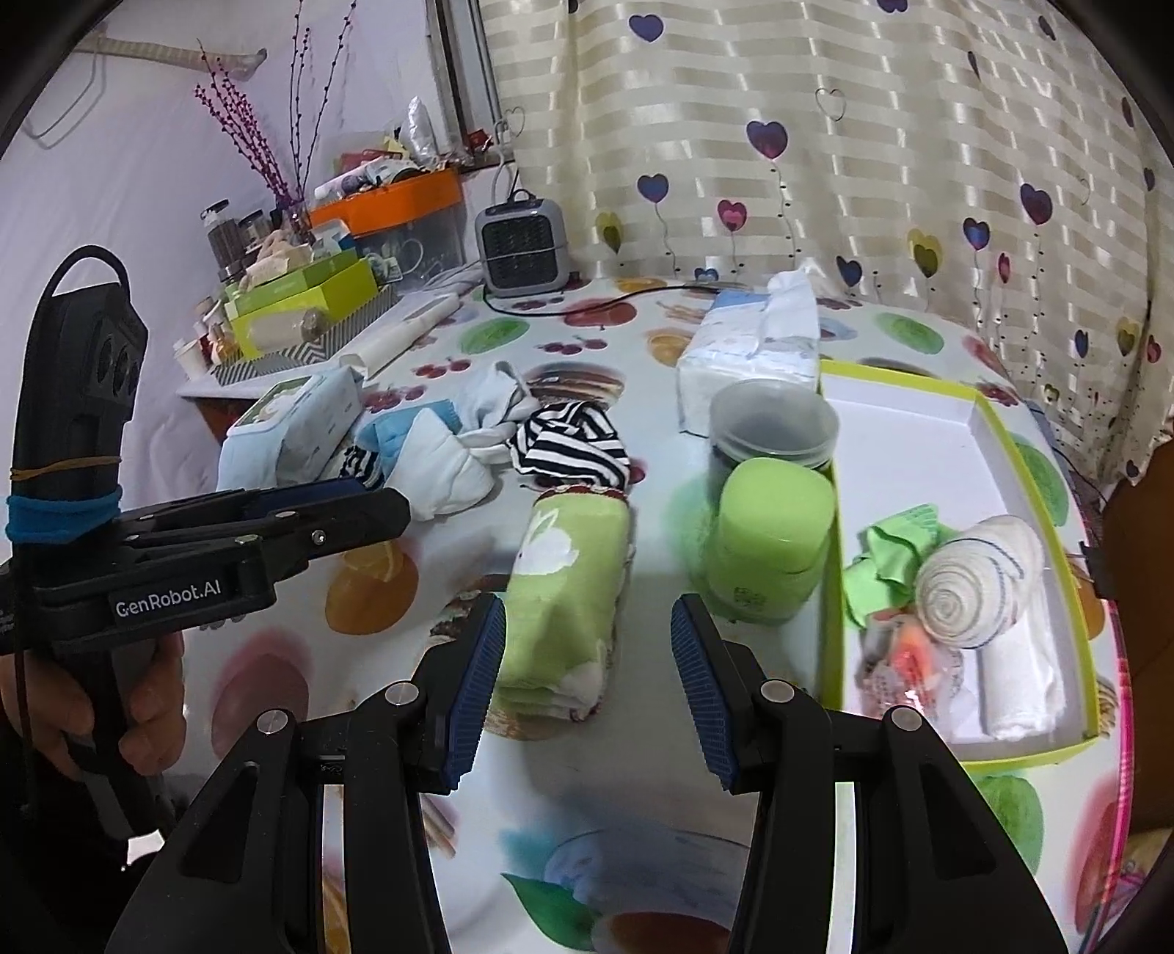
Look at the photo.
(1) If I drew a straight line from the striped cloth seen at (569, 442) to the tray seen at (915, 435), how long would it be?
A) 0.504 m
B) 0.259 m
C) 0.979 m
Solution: B) 0.259 m
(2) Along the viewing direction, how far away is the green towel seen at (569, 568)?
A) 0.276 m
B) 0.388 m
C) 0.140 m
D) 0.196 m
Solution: D) 0.196 m
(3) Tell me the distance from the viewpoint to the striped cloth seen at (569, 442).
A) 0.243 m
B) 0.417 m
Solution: A) 0.243 m
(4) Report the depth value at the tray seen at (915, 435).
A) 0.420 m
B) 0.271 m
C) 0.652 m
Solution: B) 0.271 m
